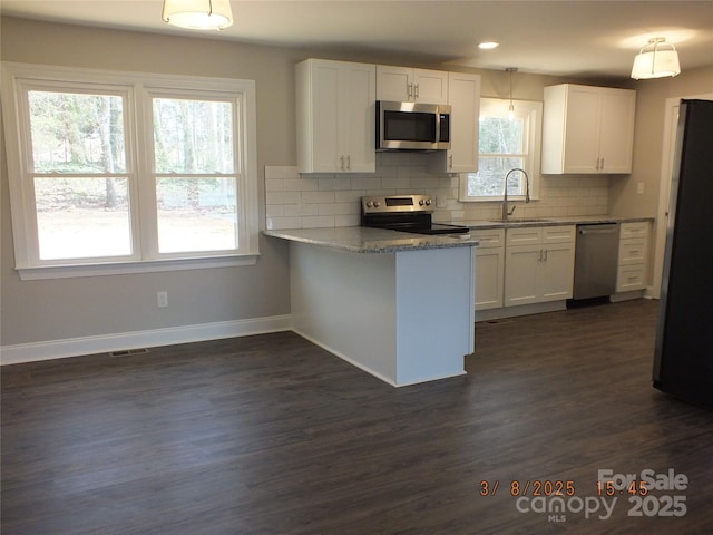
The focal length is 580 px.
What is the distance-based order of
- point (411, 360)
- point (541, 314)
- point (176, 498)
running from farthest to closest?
point (541, 314)
point (411, 360)
point (176, 498)

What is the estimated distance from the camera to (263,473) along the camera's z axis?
2.53 metres

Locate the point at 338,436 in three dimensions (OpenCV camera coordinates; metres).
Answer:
(-0.09, 0.84, 2.89)

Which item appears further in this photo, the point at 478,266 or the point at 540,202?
the point at 540,202

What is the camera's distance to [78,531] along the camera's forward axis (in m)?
2.10

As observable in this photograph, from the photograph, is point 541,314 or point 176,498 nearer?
point 176,498

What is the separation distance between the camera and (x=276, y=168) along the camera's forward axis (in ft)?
15.8

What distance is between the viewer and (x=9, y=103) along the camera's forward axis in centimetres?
387

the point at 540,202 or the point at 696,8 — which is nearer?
the point at 696,8

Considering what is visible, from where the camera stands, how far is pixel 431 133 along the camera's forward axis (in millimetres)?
4988

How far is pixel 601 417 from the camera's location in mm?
3104

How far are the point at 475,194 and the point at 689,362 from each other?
2.99 m

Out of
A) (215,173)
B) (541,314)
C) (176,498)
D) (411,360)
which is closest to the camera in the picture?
(176,498)

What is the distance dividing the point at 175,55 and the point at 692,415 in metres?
4.14

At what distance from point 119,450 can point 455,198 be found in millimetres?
3919

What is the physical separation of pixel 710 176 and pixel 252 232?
10.6 feet

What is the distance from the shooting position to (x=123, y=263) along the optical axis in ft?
14.3

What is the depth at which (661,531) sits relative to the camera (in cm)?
210

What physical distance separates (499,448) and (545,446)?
0.22 meters

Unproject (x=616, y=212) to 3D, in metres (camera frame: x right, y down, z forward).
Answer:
(2.99, -0.63, 6.67)

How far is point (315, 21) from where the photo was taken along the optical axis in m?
3.95

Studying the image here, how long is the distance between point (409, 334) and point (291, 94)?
2366 mm

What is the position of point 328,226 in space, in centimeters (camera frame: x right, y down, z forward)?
(-25, -35, 502)
